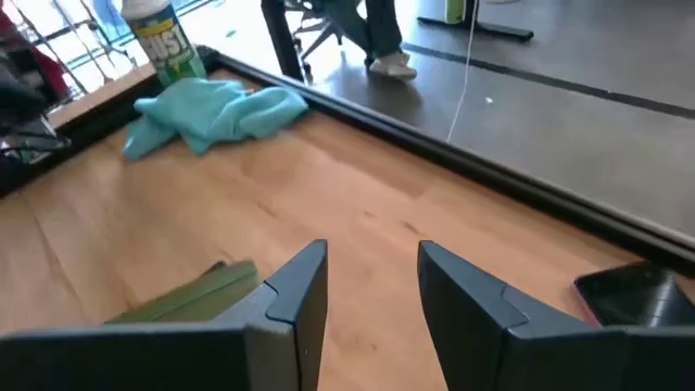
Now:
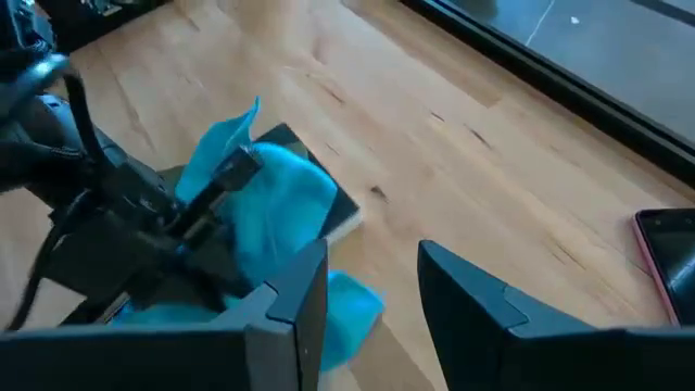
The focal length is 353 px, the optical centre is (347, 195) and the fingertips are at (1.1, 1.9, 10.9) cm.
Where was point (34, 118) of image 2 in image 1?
out of view
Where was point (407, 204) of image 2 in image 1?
[352, 312]
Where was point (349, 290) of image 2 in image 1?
out of view
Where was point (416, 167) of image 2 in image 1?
[356, 269]
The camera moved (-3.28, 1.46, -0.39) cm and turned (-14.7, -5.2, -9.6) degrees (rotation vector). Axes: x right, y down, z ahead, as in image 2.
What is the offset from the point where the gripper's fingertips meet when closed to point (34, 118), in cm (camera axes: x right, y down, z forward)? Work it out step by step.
In image 1: out of view, so can't triangulate
Estimated depth ≈ 17.8 cm
Right of the camera ≈ -16.0 cm
Down from the camera ≈ -3.9 cm
Offset = (right, down, depth) − fingertips = (-16.0, -3.9, 17.8) − (1.1, 1.9, 10.9) = (-17.1, -5.8, 6.9) cm
Would the fingertips close on that exact spot? no
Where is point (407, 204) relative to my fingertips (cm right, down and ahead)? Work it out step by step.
In image 1: (352, 312)
Lens distortion: small
Without the rotation = (352, 312) rotated by (14.7, 5.2, 9.6) degrees = (372, 220)
Disparity in x = 372 − 407 = -35 px
Pixels from centre = 372 − 347 = 25 px
Depth = (focal length × move right − pixels from centre × move ahead) / disparity = (353 × (-3.28) − 25 × (-0.39)) / (-35) = (-1157.84 − (-9.75)) / (-35) = -1148.09 / (-35) = 32.8 cm
Right of the camera = (x − centre x) × depth / focal length = (407 − 347) × 32.8 / 353 = 5.6 cm
Down from the camera = (y − centre y) × depth / focal length = (204 − 195) × 32.8 / 353 = 0.8 cm
Offset = (right, down, depth) − fingertips = (5.6, 0.8, 32.8) − (1.1, 1.9, 10.9) = (4.5, -1.1, 21.9) cm
Would the fingertips close on that exact spot? no
